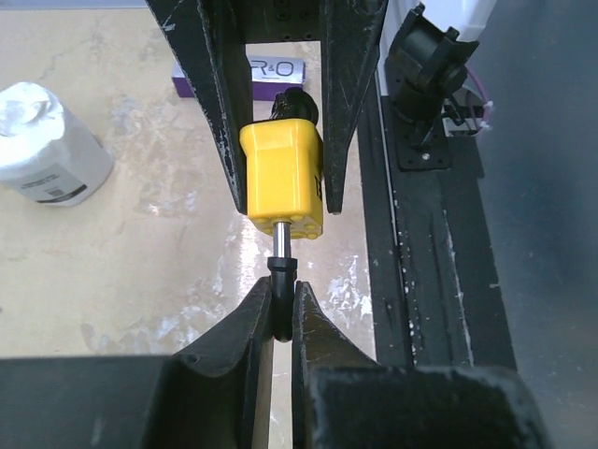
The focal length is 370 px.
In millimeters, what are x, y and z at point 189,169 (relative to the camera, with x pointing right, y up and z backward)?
(-158, 78, -495)

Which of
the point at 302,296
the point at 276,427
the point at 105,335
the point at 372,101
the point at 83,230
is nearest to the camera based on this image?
the point at 302,296

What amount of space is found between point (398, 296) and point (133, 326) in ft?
1.02

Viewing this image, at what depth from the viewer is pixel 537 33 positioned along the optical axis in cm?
57.8

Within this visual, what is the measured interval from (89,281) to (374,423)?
1.603 feet

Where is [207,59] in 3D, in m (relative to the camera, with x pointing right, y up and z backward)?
(-0.031, 0.053, -0.114)

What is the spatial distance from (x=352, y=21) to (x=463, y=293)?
0.39 metres

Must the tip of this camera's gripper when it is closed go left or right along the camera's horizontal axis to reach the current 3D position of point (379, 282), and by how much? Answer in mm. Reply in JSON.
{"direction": "right", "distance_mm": 99}

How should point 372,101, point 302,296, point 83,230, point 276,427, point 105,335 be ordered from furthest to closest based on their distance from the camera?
point 372,101 → point 83,230 → point 105,335 → point 276,427 → point 302,296

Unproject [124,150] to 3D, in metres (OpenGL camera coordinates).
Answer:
(-0.253, 0.108, -0.508)

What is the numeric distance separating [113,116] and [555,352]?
2.122 ft

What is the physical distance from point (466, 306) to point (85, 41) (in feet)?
2.28

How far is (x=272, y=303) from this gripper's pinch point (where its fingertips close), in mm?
25

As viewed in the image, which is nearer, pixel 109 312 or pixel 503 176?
pixel 109 312

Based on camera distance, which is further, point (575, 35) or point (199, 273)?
point (575, 35)

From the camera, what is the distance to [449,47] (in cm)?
37.5

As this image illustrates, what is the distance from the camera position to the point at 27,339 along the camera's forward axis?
0.41 m

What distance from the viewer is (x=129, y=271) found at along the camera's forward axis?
1.448ft

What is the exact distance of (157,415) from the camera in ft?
0.11

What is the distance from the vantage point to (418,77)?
411 millimetres

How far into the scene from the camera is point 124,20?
60.8 cm

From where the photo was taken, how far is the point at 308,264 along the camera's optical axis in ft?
1.46

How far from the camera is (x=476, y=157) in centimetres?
49.1

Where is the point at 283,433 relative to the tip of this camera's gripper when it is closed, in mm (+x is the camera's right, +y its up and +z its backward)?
(-14, -189, -227)

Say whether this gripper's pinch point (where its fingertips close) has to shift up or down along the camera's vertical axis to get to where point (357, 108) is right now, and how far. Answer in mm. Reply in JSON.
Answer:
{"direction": "up", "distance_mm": 65}

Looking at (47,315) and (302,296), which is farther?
(47,315)
